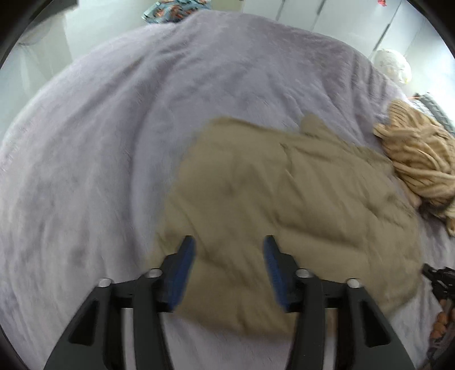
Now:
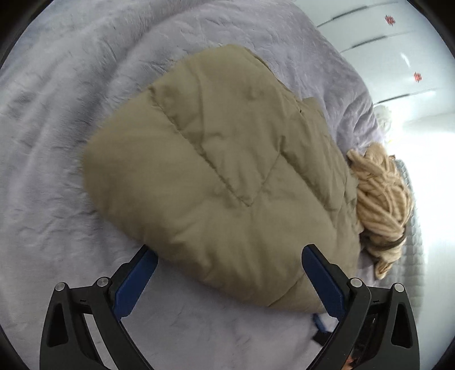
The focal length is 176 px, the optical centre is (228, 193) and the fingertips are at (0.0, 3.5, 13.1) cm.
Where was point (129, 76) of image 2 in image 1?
[142, 211]
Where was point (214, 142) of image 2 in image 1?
[219, 251]
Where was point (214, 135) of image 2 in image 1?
[216, 246]
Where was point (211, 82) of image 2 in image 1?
[194, 206]
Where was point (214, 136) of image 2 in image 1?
[217, 247]
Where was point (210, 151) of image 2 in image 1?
[219, 260]
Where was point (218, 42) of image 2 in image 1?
[196, 122]
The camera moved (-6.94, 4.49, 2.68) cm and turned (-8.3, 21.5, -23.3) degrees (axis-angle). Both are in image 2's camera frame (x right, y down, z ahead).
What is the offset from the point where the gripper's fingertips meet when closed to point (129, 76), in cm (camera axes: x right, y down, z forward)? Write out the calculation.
In image 1: (142, 211)
Lens distortion: too large to triangulate
Estimated depth ≈ 11.3 cm
Right of the camera ≈ -8.8 cm
Down from the camera ≈ -10.5 cm
Offset = (right, down, depth) − fingertips = (-8.8, -10.5, 11.3) − (0.0, 3.5, 13.1) = (-8.8, -14.0, -1.8) cm
Is that point where the fingertips would close? no
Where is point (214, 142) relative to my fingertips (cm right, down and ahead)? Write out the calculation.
In image 1: (219, 251)
Lens distortion: small
With the camera's turn undone = (219, 251) rotated by (8.3, -21.5, 23.3) degrees = (132, 206)
Disparity in x = 132 − 214 = -82 px
Pixels from centre = 132 − 228 = -96 px
Depth = (focal length × move right − pixels from centre × move ahead) / disparity = (176 × (-6.94) − (-96) × 2.68) / (-82) = (-1221.44 − (-257.28)) / (-82) = -964.16 / (-82) = 11.8 cm
Right of the camera = (x − centre x) × depth / focal length = (214 − 228) × 11.8 / 176 = -0.9 cm
Down from the camera = (y − centre y) × depth / focal length = (142 − 193) × 11.8 / 176 = -3.4 cm
Offset = (right, down, depth) − fingertips = (-0.9, -3.4, 11.8) − (0.0, 3.5, 13.1) = (-0.9, -6.9, -1.3) cm
Is that point where the fingertips would close? no
